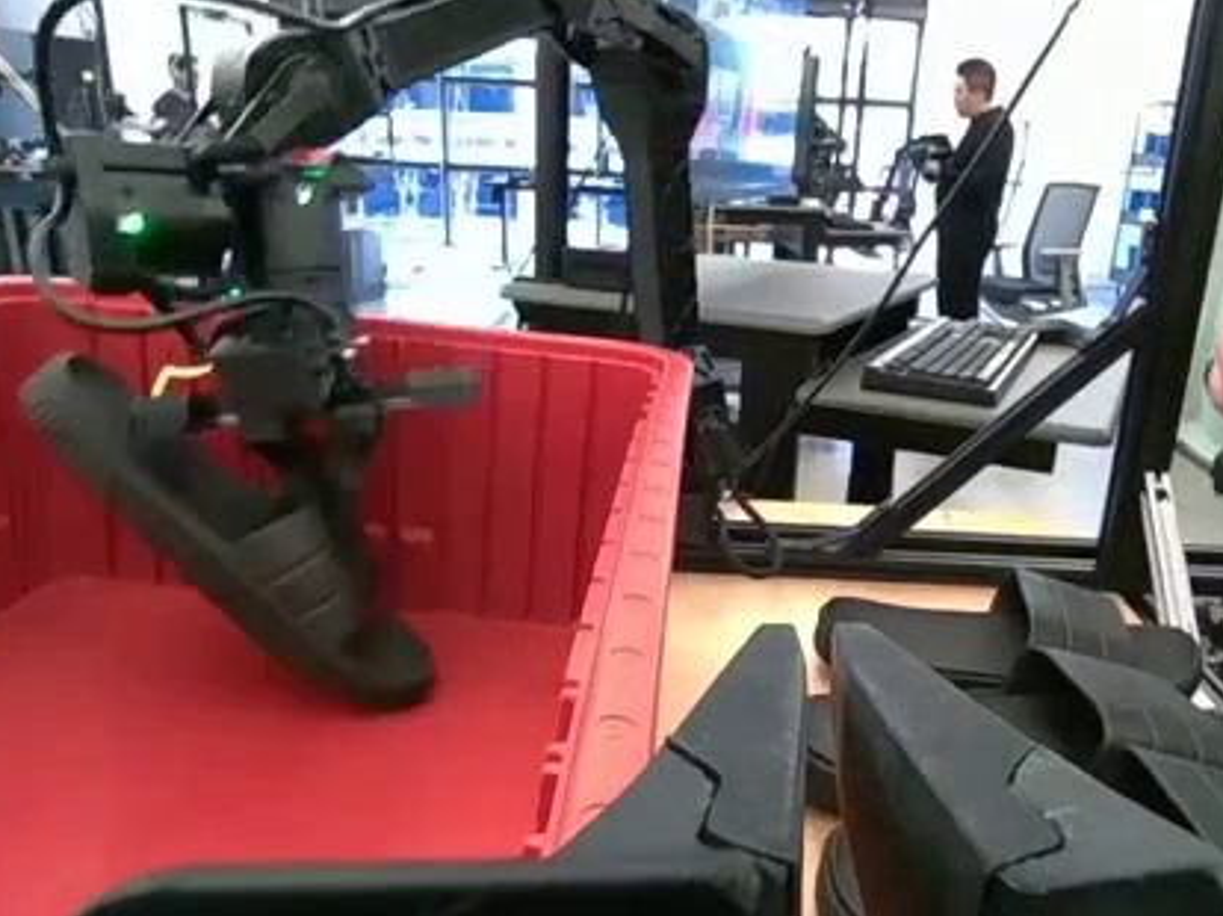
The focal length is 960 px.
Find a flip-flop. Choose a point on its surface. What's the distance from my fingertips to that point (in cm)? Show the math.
Where the fingertips would meet: pixel (814, 656), depth ≈ 11.0 cm
Flip-flop: pixel (1050, 616), depth ≈ 62.0 cm
Ahead = object depth − fingertip depth = 62.0 − 11.0 = 51.0 cm
Right of the fingertips ≈ 20.1 cm
Down from the fingertips ≈ 6.4 cm
Distance = √(ahead² + right² + down²) = √(51.0² + 20.1² + 6.4²) = 55.2 cm
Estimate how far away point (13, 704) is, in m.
0.47
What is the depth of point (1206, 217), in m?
0.70
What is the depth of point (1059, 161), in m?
5.62
